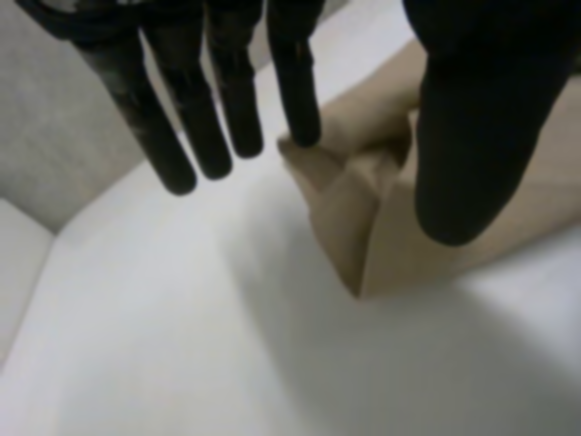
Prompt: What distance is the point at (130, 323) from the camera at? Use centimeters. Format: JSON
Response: {"estimate_cm": 27.1}

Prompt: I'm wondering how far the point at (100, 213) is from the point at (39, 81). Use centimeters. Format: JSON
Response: {"estimate_cm": 20.1}

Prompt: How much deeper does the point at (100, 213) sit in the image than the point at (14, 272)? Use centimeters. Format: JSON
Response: {"estimate_cm": 6.9}

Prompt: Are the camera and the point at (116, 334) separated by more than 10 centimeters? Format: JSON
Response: {"estimate": true}

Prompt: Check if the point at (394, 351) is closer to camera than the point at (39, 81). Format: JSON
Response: {"estimate": true}

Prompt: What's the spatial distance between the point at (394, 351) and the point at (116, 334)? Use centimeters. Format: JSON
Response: {"estimate_cm": 21.8}

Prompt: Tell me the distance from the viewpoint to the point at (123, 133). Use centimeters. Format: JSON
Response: {"estimate_cm": 56.4}

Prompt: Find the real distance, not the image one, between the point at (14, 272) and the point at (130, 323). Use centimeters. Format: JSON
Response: {"estimate_cm": 29.2}

